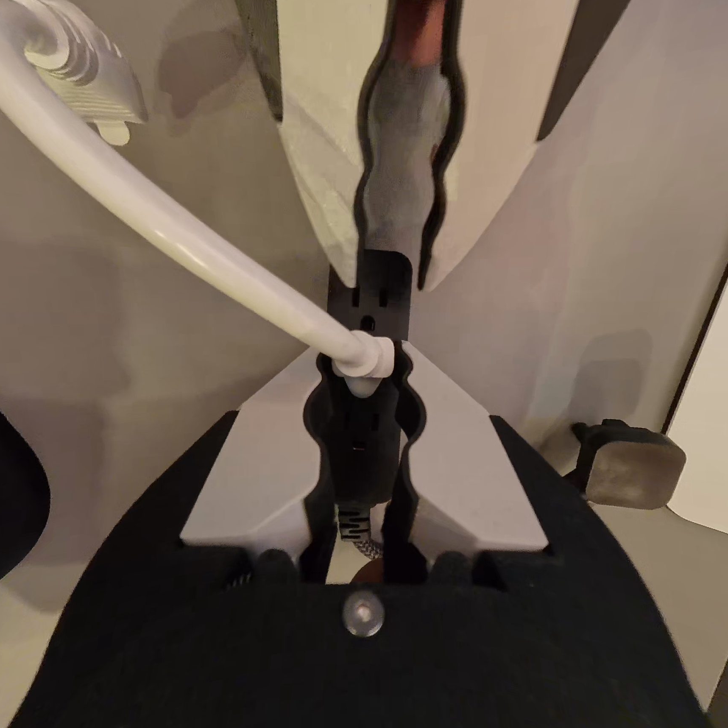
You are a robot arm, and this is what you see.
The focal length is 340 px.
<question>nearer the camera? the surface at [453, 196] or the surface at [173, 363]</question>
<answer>When the surface at [453, 196] and the surface at [173, 363] are compared by distance to the camera, the closer is the surface at [453, 196].</answer>
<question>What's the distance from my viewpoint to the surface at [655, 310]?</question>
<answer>The surface at [655, 310] appears at a camera distance of 18.4 centimetres.</answer>
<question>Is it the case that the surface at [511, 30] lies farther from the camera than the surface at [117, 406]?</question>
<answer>Nope.</answer>
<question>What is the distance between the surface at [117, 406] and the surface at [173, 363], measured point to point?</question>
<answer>A string stretched from the surface at [117, 406] to the surface at [173, 363] would measure 3.8 centimetres.</answer>
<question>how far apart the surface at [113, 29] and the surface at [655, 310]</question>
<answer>Taking depth into account, the surface at [113, 29] and the surface at [655, 310] are 31.0 centimetres apart.</answer>
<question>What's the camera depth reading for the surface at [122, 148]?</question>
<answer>The estimated depth of the surface at [122, 148] from the camera is 17.6 centimetres.</answer>
